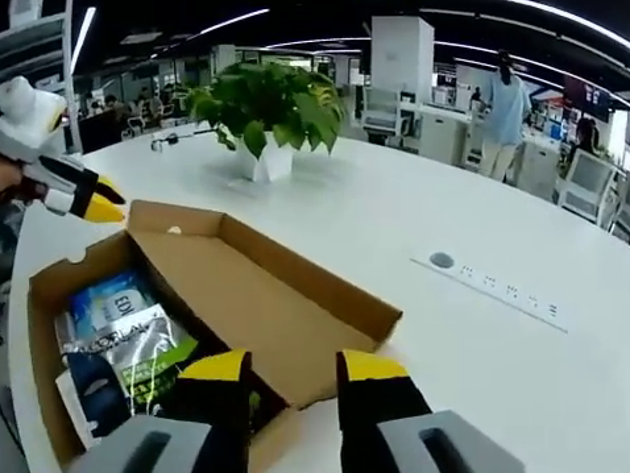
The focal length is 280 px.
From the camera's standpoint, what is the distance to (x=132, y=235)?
0.915ft

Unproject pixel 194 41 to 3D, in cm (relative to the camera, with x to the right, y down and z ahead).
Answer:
(-275.2, -463.4, 492.1)

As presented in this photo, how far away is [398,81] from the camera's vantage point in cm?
459.4

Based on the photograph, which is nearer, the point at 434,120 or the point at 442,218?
the point at 442,218

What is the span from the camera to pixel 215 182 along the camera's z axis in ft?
2.155

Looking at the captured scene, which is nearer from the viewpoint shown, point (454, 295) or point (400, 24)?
point (454, 295)

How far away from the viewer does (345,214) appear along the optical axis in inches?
20.78

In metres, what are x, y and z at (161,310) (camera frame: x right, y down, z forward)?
(-0.149, 0.074, 0.236)

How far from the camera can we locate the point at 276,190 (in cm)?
61.5

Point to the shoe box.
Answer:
(48, 374)

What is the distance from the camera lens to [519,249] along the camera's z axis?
1.432 feet

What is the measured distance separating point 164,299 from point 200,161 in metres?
0.680

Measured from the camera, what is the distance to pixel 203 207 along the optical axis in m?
0.539

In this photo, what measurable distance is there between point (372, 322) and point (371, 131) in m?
3.184

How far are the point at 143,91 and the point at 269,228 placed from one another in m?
6.586

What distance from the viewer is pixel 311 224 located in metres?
0.491

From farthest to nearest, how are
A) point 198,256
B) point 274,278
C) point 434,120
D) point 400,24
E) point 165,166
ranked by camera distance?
1. point 400,24
2. point 434,120
3. point 165,166
4. point 274,278
5. point 198,256

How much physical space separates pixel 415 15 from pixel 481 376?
601.0cm
